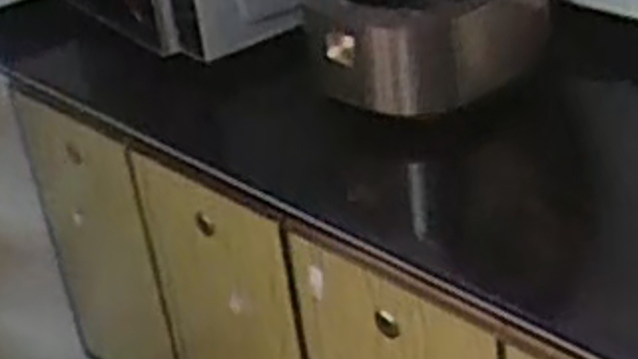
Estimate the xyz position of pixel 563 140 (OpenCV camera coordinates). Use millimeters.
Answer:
(331, -53, 1553)

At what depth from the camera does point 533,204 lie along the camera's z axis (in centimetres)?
158.4

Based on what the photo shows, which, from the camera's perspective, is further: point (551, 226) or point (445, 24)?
point (551, 226)

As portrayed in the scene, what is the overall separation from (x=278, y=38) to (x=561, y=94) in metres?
0.42

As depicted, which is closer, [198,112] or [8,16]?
[198,112]

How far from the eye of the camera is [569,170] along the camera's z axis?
1573mm

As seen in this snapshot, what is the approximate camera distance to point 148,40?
1901mm

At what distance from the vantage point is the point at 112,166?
5.911ft

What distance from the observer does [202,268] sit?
1717 mm

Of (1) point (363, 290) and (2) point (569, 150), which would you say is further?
(2) point (569, 150)

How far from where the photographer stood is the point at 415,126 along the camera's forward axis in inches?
57.55

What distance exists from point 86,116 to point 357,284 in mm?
570

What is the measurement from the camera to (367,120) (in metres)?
1.44

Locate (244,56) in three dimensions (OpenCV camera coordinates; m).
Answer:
(-0.107, -0.176, 1.670)

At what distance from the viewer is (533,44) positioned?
1509mm

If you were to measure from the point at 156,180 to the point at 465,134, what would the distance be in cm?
47.5

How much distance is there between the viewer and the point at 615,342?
1.66 metres

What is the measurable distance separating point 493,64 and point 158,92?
19.06 inches

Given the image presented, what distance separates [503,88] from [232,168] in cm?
36.4

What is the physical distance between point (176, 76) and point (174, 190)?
164 mm

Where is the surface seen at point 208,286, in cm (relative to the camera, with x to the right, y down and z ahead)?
(-16.4, 15.8, 172.2)

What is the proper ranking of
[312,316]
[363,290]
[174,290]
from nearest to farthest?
[363,290] < [312,316] < [174,290]

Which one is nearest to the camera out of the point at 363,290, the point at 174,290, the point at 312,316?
the point at 363,290
